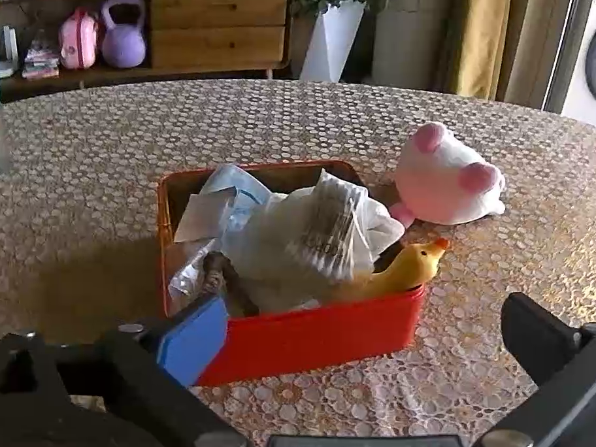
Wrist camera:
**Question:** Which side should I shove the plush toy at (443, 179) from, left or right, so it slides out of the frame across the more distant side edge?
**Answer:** right

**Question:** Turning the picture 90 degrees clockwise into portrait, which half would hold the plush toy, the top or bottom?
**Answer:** bottom

